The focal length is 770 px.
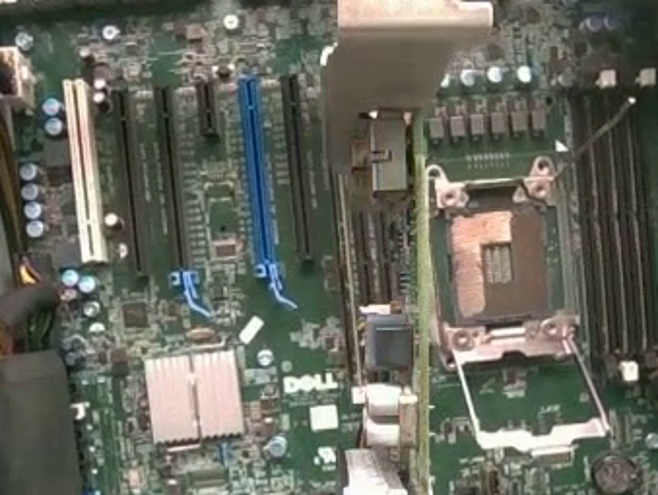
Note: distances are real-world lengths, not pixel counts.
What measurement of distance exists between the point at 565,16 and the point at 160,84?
0.678 ft

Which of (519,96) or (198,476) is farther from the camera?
(519,96)

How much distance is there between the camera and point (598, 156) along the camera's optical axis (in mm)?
394

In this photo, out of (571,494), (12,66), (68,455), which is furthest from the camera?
(571,494)

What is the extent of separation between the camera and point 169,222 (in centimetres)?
37.9

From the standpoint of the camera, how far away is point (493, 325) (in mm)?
383

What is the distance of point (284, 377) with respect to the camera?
1.241ft

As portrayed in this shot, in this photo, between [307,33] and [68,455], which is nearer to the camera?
[68,455]

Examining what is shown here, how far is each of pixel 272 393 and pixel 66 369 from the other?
0.334 feet

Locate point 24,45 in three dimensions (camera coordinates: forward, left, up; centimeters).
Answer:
(38.3, 14.7, 9.7)

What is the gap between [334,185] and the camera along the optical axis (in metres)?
0.384

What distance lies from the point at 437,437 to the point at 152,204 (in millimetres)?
184

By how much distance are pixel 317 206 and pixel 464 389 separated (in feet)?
0.377

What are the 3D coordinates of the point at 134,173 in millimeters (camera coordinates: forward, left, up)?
(377, 94, 35)

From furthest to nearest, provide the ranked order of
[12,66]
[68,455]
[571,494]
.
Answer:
[571,494]
[12,66]
[68,455]

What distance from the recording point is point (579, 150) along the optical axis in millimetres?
393

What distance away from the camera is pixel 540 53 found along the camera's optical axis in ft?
1.307

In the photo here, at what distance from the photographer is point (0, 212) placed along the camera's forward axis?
368 mm

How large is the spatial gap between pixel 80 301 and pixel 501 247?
0.211 m

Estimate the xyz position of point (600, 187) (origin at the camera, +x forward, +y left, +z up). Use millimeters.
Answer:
(392, -138, 30)

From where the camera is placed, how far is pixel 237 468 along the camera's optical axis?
37.3 centimetres

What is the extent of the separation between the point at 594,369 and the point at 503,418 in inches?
2.10
